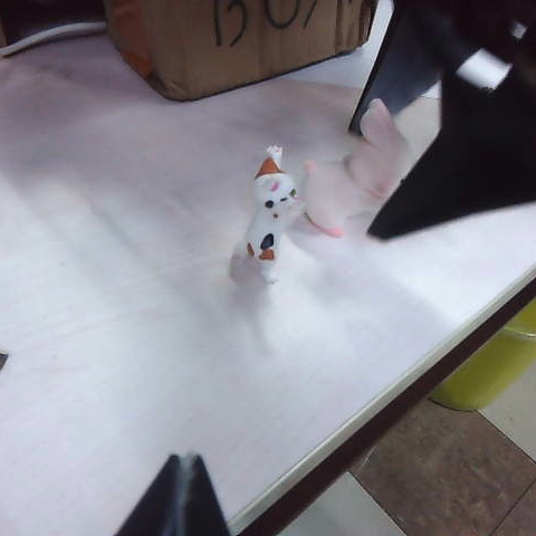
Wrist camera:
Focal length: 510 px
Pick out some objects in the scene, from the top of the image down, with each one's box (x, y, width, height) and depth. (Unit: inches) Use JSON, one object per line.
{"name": "brown cardboard box", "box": [105, 0, 271, 100], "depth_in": 12.7}
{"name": "white cat figurine", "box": [241, 145, 63, 139], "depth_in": 8.5}

